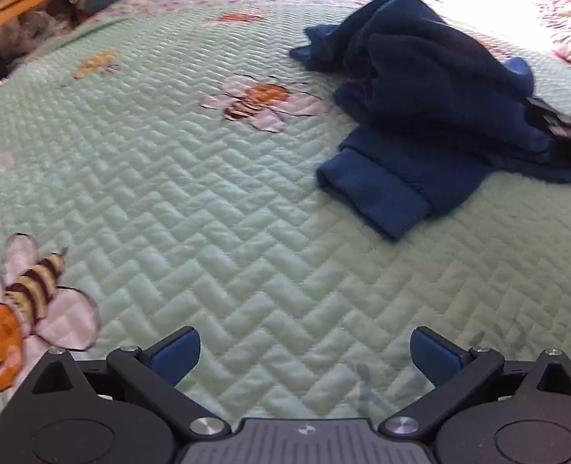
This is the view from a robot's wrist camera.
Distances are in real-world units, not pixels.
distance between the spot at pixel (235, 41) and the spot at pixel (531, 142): 45.2 cm.
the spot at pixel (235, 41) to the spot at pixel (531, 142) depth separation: 22.0 cm.
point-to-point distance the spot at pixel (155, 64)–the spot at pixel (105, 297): 38.7 cm.
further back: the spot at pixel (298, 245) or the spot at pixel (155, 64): The spot at pixel (155, 64).
